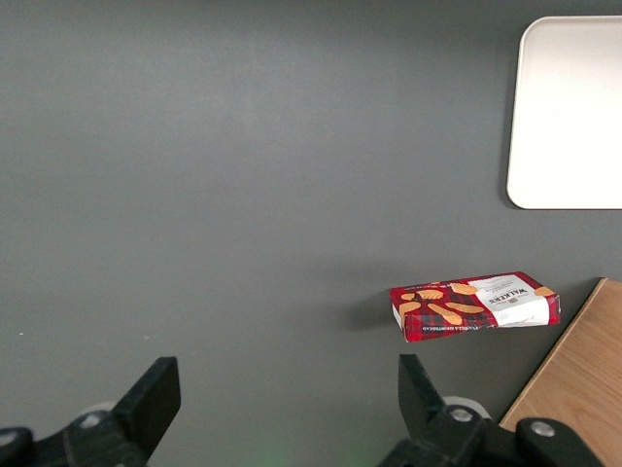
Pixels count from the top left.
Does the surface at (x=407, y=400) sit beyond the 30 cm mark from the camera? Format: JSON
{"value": false}
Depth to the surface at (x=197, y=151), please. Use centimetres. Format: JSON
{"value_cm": 56.7}
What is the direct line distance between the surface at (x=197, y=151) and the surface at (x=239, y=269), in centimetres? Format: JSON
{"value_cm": 19.4}
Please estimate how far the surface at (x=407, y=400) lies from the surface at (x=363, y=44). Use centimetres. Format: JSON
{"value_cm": 52.1}
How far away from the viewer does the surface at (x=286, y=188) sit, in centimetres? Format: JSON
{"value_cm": 57.6}
